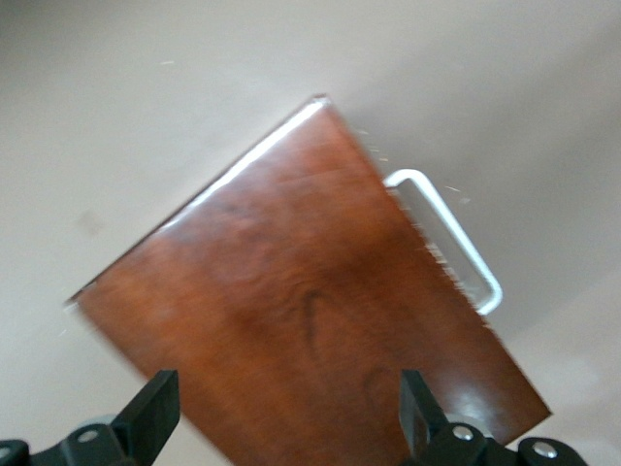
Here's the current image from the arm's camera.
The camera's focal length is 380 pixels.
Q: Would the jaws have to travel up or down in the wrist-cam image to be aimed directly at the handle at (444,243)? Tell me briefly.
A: In the picture, up.
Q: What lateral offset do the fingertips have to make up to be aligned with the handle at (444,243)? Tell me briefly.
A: From here, 19 centimetres right.
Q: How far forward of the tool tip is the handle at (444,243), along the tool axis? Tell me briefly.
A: 35 centimetres or so.
